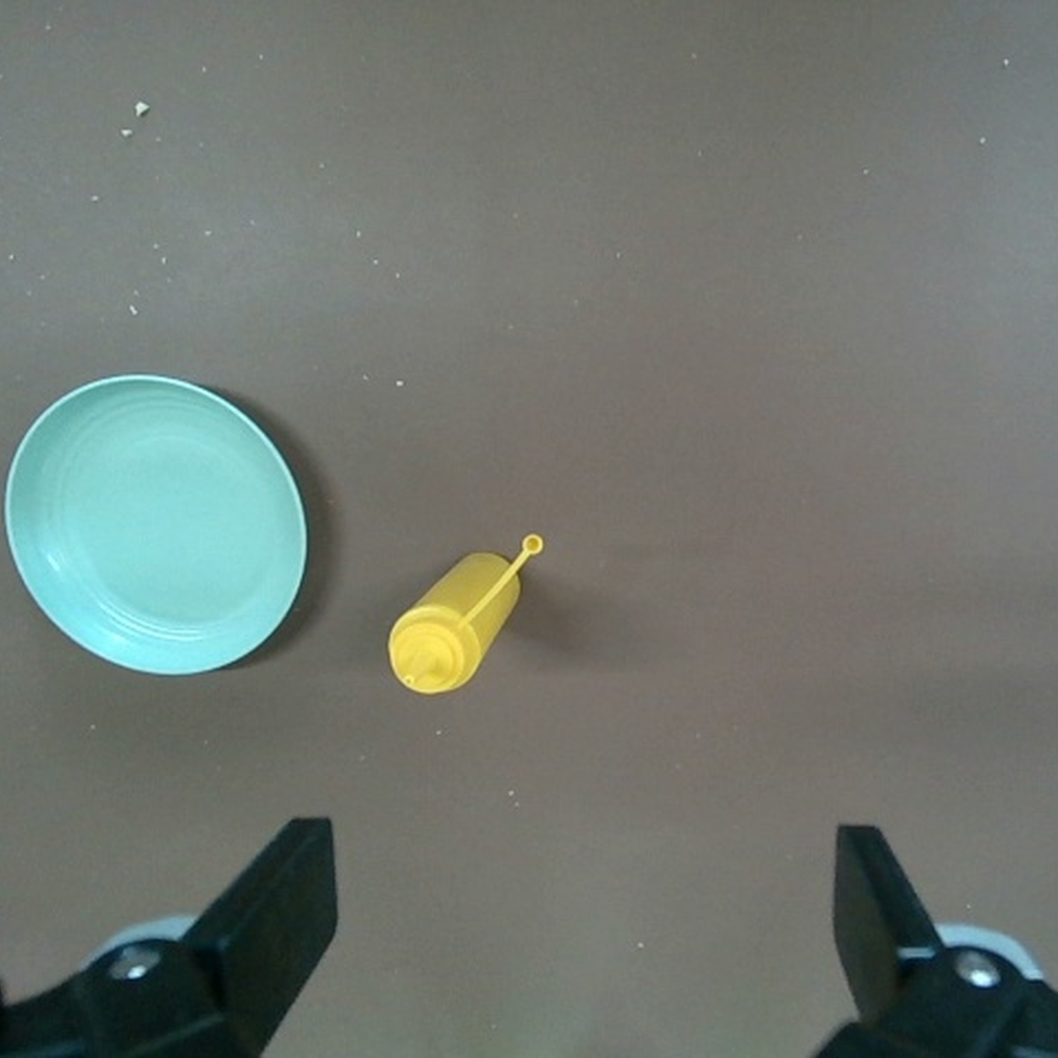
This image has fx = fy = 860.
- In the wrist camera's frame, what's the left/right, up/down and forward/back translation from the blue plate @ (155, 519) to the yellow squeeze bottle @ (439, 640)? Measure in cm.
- right 22.9 cm, down 6.3 cm, back 14.6 cm
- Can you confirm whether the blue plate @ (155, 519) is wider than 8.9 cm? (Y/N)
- Y
